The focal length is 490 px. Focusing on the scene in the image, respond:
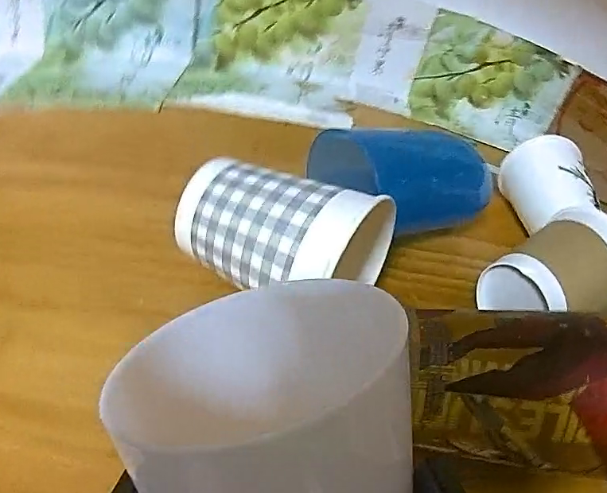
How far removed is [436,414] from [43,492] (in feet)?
0.48

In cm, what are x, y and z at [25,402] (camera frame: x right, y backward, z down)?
(-11.5, -16.9, 6.0)

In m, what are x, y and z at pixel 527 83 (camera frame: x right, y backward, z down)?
(0.219, -0.429, -0.170)

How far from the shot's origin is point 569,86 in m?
0.42

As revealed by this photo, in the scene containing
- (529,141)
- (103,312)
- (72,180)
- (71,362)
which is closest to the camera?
(71,362)

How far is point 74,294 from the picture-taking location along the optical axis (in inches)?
8.43

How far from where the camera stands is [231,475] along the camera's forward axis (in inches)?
2.55

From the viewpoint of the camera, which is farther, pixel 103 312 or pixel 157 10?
pixel 157 10

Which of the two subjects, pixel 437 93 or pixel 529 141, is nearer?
pixel 529 141

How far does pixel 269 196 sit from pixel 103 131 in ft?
0.62

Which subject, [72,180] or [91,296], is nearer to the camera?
[91,296]

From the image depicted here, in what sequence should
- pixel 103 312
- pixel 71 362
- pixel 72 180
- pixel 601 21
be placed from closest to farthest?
pixel 71 362, pixel 103 312, pixel 72 180, pixel 601 21

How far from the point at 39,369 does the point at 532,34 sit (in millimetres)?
469

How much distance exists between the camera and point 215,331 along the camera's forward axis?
0.11 metres

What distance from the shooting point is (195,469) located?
65 mm

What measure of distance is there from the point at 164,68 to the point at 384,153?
0.26 metres

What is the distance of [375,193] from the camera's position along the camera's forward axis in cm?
24.1

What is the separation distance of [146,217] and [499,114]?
1.199 feet

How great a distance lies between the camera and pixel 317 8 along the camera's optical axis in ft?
1.32

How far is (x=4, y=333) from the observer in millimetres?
190

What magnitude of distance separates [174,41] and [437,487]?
43.9 centimetres

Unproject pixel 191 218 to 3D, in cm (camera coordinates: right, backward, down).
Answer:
(-4.9, -21.2, -1.3)

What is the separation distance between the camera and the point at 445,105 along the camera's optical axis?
0.46 metres
